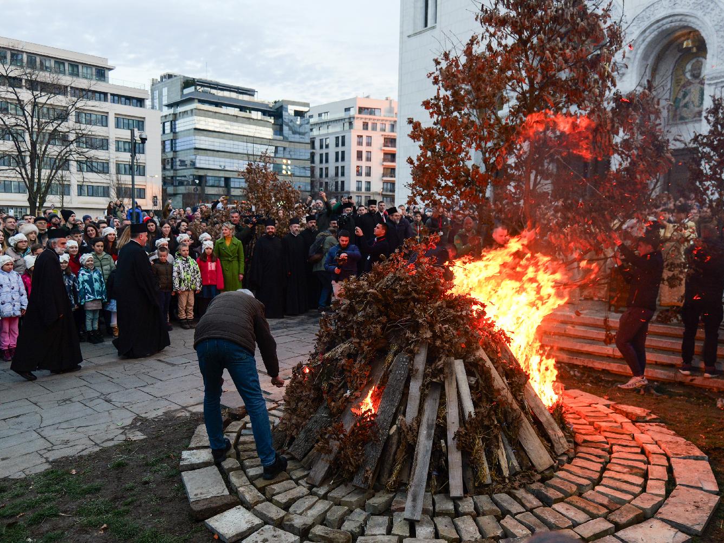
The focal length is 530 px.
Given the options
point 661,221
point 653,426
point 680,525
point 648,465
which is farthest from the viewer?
point 661,221

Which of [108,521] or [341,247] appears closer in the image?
[108,521]

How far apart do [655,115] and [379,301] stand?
8.66 m

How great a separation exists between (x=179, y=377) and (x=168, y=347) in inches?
78.4

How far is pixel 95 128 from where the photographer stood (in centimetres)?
6024

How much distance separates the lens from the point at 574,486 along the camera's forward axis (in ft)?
14.6

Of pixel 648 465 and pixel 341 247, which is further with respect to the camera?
pixel 341 247

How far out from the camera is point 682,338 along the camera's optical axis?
8368mm

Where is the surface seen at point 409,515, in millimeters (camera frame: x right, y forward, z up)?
(356, 3974, -1827)

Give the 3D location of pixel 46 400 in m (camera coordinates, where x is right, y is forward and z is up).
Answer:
(-4.22, 6.95, -1.72)

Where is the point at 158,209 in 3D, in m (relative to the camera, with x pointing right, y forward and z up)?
(-22.33, 57.50, 6.83)

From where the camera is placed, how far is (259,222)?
44.9 feet

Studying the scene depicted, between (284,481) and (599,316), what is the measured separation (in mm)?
7034

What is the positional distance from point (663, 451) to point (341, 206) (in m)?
10.2

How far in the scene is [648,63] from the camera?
2131cm

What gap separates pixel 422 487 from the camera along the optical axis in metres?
4.12

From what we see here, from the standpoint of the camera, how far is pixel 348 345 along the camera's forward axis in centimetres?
496

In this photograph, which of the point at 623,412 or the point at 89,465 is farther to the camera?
the point at 623,412

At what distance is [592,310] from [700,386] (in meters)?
2.75

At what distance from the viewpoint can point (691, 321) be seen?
794cm

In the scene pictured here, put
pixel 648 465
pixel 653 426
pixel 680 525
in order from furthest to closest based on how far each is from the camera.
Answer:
pixel 653 426 → pixel 648 465 → pixel 680 525

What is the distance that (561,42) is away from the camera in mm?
5954

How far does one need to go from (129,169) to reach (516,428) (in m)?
66.8
